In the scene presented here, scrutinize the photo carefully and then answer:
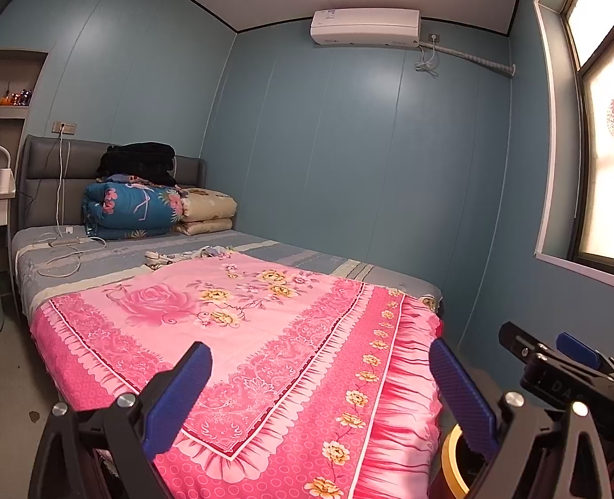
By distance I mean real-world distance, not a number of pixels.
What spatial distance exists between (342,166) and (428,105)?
0.827 meters

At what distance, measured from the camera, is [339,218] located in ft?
6.680

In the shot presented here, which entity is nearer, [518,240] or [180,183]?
[518,240]

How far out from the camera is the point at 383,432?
15.98 inches

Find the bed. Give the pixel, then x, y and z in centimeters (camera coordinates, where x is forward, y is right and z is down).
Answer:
[112,262], at (102.6, -90.2, 4.2)

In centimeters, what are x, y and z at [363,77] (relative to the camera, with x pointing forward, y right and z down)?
(184.1, 43.5, -139.1)

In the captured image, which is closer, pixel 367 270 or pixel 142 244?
pixel 142 244

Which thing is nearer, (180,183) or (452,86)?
(452,86)

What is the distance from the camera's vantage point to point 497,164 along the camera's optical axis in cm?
149.2

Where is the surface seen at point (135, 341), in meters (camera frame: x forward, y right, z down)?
(0.543, -0.423, 0.217)

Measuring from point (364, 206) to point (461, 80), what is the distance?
1292mm

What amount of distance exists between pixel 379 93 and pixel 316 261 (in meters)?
1.375

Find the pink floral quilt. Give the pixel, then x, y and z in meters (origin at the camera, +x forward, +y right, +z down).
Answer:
(249, 319), at (0.808, -0.179, 0.214)

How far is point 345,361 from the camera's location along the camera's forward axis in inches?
25.88

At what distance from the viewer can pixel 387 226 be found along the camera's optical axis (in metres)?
1.886

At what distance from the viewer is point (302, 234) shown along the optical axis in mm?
2177

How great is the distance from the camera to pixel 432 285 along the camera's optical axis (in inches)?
67.27

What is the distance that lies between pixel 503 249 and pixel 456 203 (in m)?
0.496

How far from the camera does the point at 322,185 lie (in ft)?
6.796
